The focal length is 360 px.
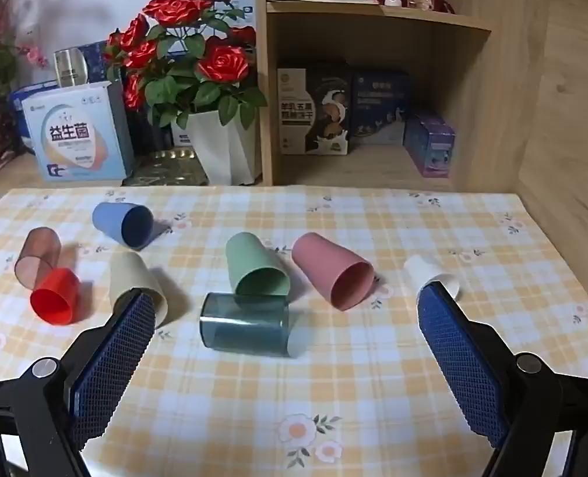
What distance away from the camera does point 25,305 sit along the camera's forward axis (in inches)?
16.88

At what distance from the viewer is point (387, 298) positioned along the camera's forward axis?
1.548 feet

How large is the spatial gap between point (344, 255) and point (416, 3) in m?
0.52

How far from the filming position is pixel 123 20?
79.8 cm

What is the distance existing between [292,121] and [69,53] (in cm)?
61.1

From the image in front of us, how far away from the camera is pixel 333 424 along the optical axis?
1.089ft

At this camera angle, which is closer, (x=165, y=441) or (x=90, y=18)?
(x=165, y=441)

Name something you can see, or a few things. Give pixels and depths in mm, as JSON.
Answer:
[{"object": "teal cup", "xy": [244, 324], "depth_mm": 369}]

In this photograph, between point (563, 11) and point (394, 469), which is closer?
point (394, 469)

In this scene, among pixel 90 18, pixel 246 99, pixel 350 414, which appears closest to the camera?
pixel 350 414

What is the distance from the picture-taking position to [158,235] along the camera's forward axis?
581 mm

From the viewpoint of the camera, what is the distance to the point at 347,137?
0.85m

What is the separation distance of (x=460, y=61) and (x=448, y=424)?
2.266 feet

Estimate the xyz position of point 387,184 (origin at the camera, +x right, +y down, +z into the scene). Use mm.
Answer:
(206, -117, 768)

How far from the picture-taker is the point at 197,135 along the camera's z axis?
0.66 m

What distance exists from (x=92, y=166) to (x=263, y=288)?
59.0cm

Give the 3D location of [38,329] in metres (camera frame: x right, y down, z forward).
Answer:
(-0.351, 0.139, 0.400)

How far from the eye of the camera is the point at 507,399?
6.8 cm
